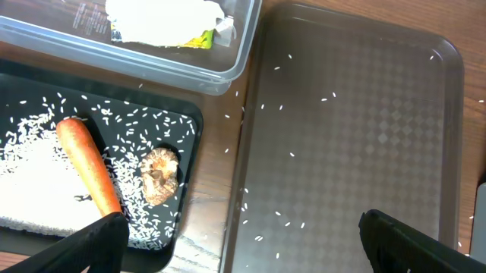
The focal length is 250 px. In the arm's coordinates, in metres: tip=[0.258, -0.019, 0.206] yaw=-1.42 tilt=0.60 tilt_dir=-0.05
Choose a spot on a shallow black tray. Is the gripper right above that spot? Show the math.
Shallow black tray: at (186, 123)
Spot straight below the gripper: (220, 185)
Error right in the picture ≈ -0.043 m
Error up in the picture ≈ 0.074 m
Picture right, in the arm's axes = (cos(yaw), sin(yaw)) = (cos(-1.42), sin(-1.42)) = (0.150, -0.989)
Picture up, in the arm's axes = (-sin(yaw), cos(yaw)) = (0.989, 0.150)
Move = error right · picture right + error up · picture up = -0.043 · (0.150, -0.989) + 0.074 · (0.989, 0.150) = (0.067, 0.054) m
Target = tip + move = (0.258, -0.019) + (0.067, 0.054) = (0.325, 0.035) m
Distance to move = √(0.067² + 0.054²) = 0.086 m
Lined up (within 0.02 m)? 0.086 ≥ 0.02, so no
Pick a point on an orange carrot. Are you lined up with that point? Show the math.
Orange carrot: at (86, 164)
Spot straight below the gripper: (220, 185)
Error right in the picture ≈ -0.146 m
Error up in the picture ≈ 0.023 m
Picture right, in the arm's axes = (cos(yaw), sin(yaw)) = (cos(-1.42), sin(-1.42)) = (0.150, -0.989)
Picture up, in the arm's axes = (-sin(yaw), cos(yaw)) = (0.989, 0.150)
Move = error right · picture right + error up · picture up = -0.146 · (0.150, -0.989) + 0.023 · (0.989, 0.150) = (0.001, 0.148) m
Target = tip + move = (0.258, -0.019) + (0.001, 0.148) = (0.259, 0.129) m
Distance to move = √(0.001² + 0.148²) = 0.148 m
Lined up (within 0.02 m)? 0.148 ≥ 0.02, so no
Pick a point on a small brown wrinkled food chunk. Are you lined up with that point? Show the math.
Small brown wrinkled food chunk: at (159, 174)
Spot straight below the gripper: (220, 185)
Error right in the picture ≈ -0.070 m
Error up in the picture ≈ 0.013 m
Picture right, in the arm's axes = (cos(yaw), sin(yaw)) = (cos(-1.42), sin(-1.42)) = (0.150, -0.989)
Picture up, in the arm's axes = (-sin(yaw), cos(yaw)) = (0.989, 0.150)
Move = error right · picture right + error up · picture up = -0.070 · (0.150, -0.989) + 0.013 · (0.989, 0.150) = (0.002, 0.071) m
Target = tip + move = (0.258, -0.019) + (0.002, 0.071) = (0.260, 0.052) m
Distance to move = √(0.002² + 0.071²) = 0.071 m
Lined up (within 0.02 m)? 0.071 ≥ 0.02, so no
